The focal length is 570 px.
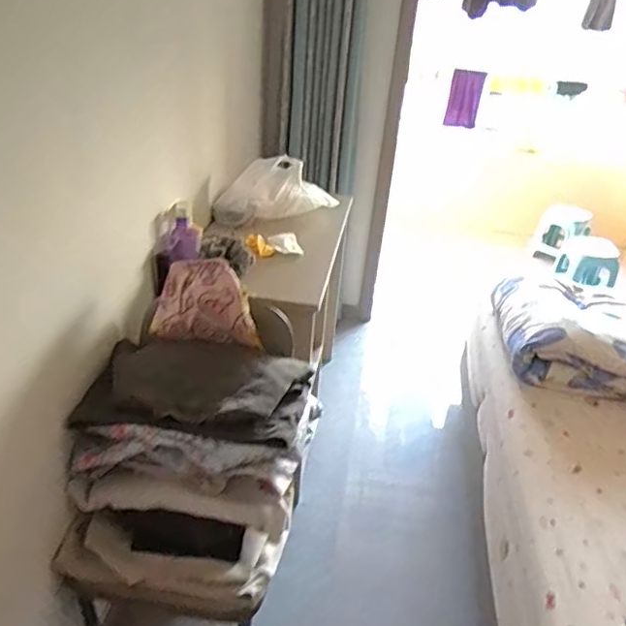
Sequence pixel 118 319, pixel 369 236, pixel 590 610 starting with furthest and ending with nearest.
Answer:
pixel 369 236, pixel 118 319, pixel 590 610

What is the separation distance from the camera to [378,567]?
1658mm

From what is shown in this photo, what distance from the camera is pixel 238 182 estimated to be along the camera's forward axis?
1834mm

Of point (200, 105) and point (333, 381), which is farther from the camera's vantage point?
point (333, 381)

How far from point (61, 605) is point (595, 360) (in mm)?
1481

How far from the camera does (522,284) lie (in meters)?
1.896

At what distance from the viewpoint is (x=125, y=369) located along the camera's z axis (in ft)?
3.990

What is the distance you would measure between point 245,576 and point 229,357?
1.480 ft

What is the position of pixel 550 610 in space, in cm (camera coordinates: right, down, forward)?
(46.6, 58.5, 106.1)

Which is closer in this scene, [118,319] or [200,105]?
[118,319]

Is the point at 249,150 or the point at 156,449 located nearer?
the point at 156,449

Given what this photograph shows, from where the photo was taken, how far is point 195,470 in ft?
3.590

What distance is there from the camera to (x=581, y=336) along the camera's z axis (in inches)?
62.41

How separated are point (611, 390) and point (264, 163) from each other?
50.61 inches

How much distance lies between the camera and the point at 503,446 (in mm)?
1474

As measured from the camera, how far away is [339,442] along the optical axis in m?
2.099

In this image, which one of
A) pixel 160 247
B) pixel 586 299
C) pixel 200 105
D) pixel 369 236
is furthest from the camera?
pixel 369 236

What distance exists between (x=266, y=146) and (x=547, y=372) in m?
1.348

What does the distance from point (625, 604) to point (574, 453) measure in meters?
0.419

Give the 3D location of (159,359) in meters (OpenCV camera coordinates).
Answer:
(-0.335, 0.103, 1.244)

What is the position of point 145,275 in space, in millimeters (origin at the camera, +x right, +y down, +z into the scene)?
(-407, -88, 1402)

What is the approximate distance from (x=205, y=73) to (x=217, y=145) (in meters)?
0.200

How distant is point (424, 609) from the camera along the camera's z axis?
1.519 m
